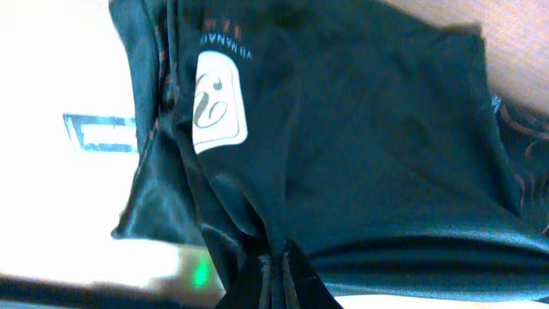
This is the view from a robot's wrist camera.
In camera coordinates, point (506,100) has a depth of 18.4 cm.
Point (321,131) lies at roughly 17.6 cm from the camera.
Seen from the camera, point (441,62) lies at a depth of 16.8 cm.
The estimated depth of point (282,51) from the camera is 15.8 cm.
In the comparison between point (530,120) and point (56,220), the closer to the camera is point (530,120).
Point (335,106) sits 17.4 cm from the camera.
